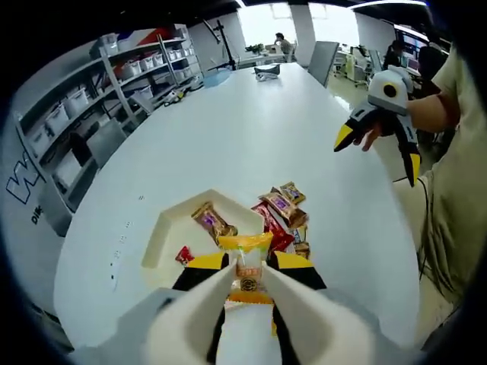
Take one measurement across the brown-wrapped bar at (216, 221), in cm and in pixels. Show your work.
Real span: about 3.2 cm
Opposite edges: (207, 231), (222, 217)
Apparent span = sqrt((222 - 207)^2 + (231 - 217)^2) = 21 px
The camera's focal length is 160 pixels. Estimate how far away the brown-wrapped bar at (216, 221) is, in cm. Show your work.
Distance = focal length * real span / apparent span = 160 * 3.2 / 21 = 24.4 cm
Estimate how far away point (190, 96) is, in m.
0.990
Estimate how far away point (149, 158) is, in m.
0.493
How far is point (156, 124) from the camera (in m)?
0.766
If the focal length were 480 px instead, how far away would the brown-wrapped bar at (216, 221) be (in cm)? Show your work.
Distance = focal length * real span / apparent span = 480 * 3.2 / 21 = 73.1 cm
